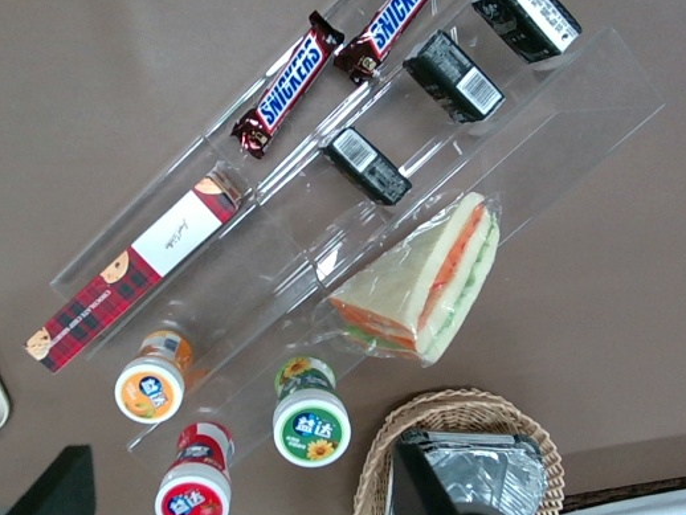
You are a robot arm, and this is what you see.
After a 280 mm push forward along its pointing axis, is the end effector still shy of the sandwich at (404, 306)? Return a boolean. False
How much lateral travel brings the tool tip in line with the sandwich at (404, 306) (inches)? Right: 3.4 in
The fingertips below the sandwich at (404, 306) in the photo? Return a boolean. True
